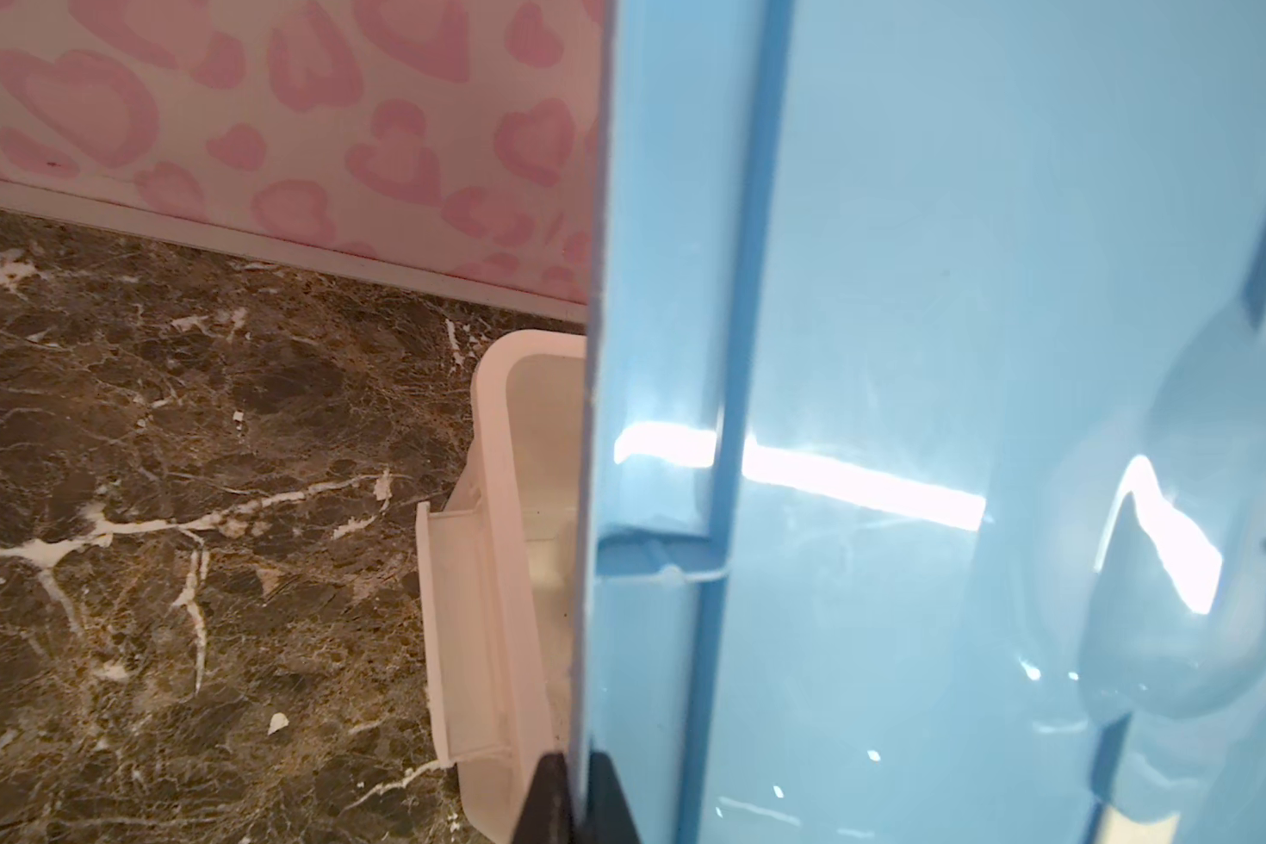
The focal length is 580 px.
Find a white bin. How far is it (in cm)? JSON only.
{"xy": [497, 547], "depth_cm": 22.3}
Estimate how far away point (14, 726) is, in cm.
27.1
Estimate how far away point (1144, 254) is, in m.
0.103
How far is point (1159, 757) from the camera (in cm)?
14.0
